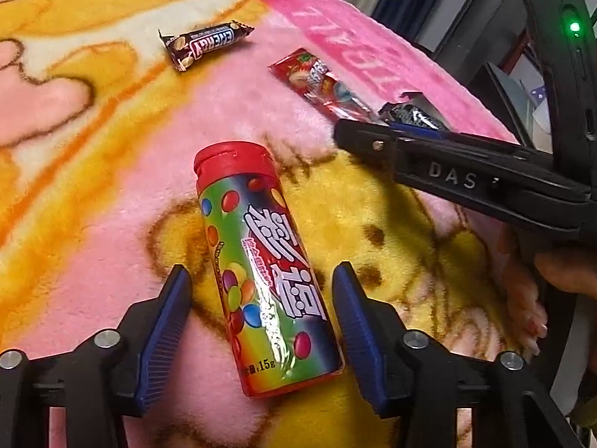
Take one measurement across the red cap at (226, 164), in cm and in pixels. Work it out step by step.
True size ≈ 3.0 cm
Endpoints: (195, 171), (270, 155)
Apparent size = √((270 − 195)² + (171 − 155)²) = 77 px
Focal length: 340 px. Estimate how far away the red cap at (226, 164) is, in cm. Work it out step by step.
Depth = focal length × true size / apparent size = 340 × 3.0 / 77 = 13.2 cm
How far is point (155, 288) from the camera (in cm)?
11.5
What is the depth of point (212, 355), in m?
0.11
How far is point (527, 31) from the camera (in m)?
1.32
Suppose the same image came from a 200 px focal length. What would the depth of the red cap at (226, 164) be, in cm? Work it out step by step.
Depth = focal length × true size / apparent size = 200 × 3.0 / 77 = 7.8 cm
